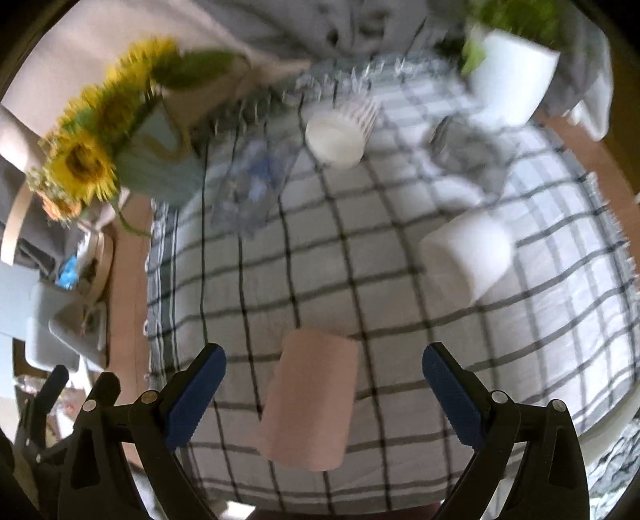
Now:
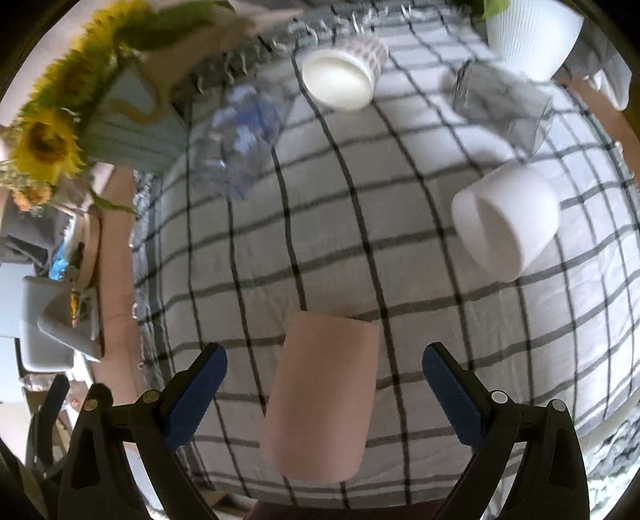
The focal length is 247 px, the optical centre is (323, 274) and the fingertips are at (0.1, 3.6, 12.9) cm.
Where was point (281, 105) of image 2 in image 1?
[287, 158]
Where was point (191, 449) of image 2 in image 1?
[188, 455]
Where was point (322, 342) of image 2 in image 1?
[311, 352]
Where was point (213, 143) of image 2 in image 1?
[227, 188]
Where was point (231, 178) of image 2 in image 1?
[242, 220]
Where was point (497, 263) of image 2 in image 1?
[456, 295]
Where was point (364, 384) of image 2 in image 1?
[347, 391]
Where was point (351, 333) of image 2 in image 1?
[338, 348]
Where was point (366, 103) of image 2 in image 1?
[358, 160]
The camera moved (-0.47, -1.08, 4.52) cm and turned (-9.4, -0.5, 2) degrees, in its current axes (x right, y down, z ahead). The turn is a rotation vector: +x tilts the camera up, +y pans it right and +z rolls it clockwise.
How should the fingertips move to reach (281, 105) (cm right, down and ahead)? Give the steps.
Same point in image 1: (287, 158)
Lens distortion: too large to triangulate
Depth by eye ≈ 19.9 cm
Right of the camera ≈ -4.1 cm
Down from the camera ≈ -16.6 cm
From the fingertips = (right, down, depth) - fingertips = (-4.1, -16.6, 19.9) - (0.1, 3.6, 12.9) = (-4.2, -20.2, 7.0) cm
Between the fingers? no
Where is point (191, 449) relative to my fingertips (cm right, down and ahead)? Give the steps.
Same point in image 1: (188, 455)
Lens distortion: too large to triangulate
Depth by eye ≈ 21.7 cm
Right of the camera ≈ -16.5 cm
Down from the camera ≈ 21.8 cm
From the fingertips = (right, down, depth) - fingertips = (-16.5, 21.8, 21.7) - (0.1, 3.6, 12.9) = (-16.6, 18.2, 8.8) cm
Between the fingers? no
